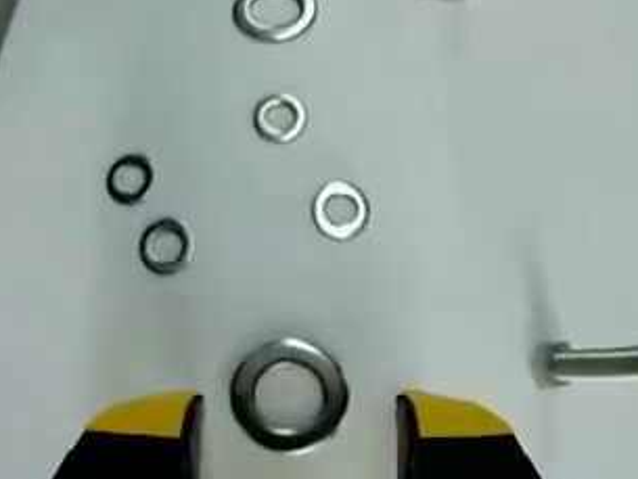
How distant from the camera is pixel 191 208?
0.459ft

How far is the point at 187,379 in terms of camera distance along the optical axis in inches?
4.96

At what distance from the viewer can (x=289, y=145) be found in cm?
14.7

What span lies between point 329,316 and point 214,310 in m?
0.04

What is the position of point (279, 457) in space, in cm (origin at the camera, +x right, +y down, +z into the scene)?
(-1.1, 6.5, 12.1)

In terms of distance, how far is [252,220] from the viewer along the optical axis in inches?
5.51

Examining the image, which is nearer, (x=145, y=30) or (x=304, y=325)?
(x=304, y=325)

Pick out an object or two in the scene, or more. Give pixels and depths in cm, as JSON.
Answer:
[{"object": "thin upright silver bolt", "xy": [609, 362], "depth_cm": 10.3}, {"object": "large flat silver steel washer", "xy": [289, 394], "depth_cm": 12.7}]

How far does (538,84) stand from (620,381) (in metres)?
0.12

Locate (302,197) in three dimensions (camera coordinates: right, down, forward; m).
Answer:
(-0.005, -0.013, 0.143)

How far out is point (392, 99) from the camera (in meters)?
0.15

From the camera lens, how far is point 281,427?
0.12 metres

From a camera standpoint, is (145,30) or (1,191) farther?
(145,30)

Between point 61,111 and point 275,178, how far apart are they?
90 millimetres

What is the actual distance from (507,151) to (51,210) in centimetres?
16.6

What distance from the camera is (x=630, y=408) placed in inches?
5.03

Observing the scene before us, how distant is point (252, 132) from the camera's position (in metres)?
0.15
